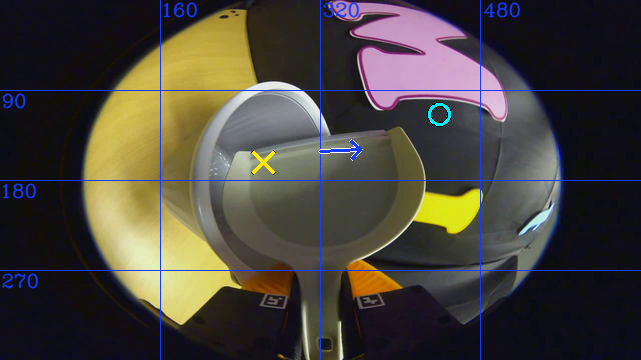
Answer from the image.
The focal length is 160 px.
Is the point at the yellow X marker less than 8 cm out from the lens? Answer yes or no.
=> No.
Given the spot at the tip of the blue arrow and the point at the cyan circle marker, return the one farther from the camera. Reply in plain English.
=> Of the spot at the tip of the blue arrow and the point at the cyan circle marker, the camera is farther from the point at the cyan circle marker.
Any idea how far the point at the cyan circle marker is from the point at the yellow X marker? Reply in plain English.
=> The point at the cyan circle marker and the point at the yellow X marker are 31 cm apart.
